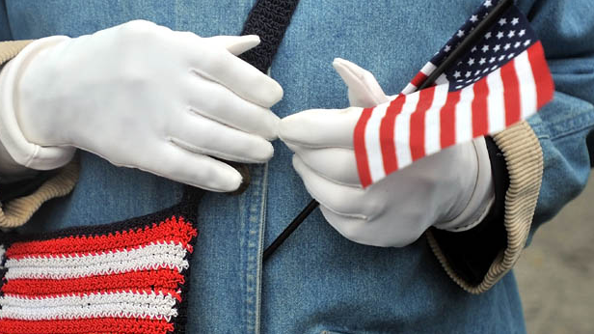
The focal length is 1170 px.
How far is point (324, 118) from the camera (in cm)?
76.4
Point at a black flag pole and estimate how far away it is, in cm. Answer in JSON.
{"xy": [427, 82], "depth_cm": 75.8}
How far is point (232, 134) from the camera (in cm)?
79.8
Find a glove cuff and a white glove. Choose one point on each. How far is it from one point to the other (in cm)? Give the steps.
Glove cuff: pixel (11, 123), depth ≈ 85.3 cm
White glove: pixel (135, 104), depth ≈ 81.0 cm
Difference in the image plane ≈ 9.4 cm
Depth difference = 85.3 - 81.0 = 4.3 cm
Straight-line distance = √(difference in the image plane² + depth difference²) = √(9.4² + 4.3²) = 10.3 cm
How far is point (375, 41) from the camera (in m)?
0.812
